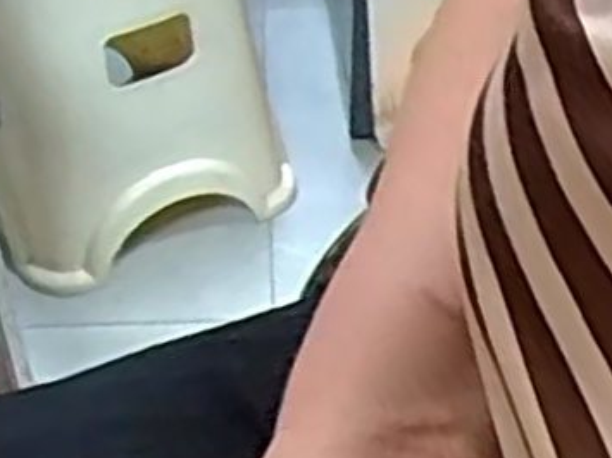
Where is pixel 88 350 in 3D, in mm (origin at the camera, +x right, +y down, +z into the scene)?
(-234, 131, 1243)

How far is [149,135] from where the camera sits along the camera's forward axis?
4.014 feet

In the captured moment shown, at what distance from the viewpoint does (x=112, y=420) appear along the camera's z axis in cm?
48.0

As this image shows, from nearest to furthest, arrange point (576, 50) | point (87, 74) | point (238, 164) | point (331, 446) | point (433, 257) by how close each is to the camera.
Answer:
point (576, 50) < point (331, 446) < point (433, 257) < point (87, 74) < point (238, 164)

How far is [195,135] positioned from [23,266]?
253 millimetres

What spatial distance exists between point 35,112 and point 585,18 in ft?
3.432

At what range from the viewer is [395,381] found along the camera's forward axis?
278 mm

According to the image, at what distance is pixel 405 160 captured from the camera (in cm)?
32.9

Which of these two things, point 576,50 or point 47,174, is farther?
point 47,174

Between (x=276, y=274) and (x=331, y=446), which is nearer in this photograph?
(x=331, y=446)

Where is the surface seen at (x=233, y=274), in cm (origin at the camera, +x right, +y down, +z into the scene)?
(-8.3, 5.2, 131.6)

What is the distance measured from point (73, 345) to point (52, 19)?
1.169 feet

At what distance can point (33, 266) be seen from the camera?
129.3 centimetres

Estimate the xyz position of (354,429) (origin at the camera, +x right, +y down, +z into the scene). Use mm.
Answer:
(11, 46, 270)

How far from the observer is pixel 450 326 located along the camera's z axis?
0.936 ft

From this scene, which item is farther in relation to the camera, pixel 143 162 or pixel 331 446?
pixel 143 162

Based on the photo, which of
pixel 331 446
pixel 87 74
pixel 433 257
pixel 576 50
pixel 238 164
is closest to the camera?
pixel 576 50

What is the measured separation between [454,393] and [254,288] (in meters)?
1.042

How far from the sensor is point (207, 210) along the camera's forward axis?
4.365 feet

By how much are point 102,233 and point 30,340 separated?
138 mm

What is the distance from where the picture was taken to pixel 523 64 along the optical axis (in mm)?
209

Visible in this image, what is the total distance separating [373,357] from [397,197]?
0.185 feet

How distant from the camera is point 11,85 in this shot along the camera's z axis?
3.850ft
